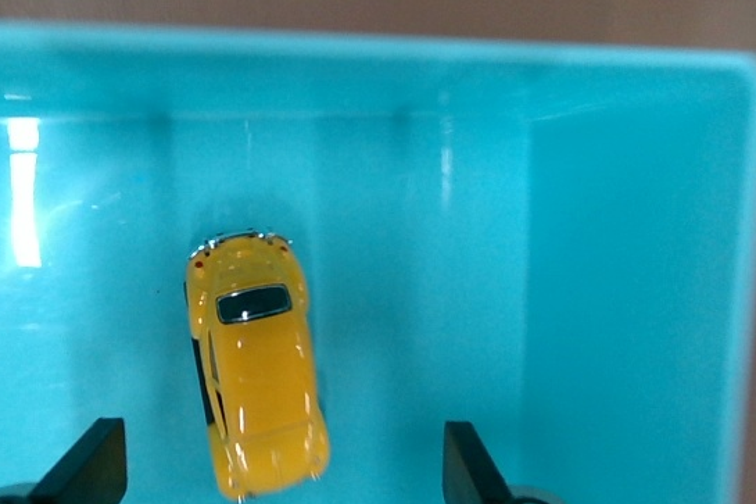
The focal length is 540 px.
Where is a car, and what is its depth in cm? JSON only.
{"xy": [257, 368], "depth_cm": 16.3}
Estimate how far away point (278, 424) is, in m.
0.17
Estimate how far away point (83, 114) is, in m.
0.16
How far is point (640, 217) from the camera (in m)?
0.18
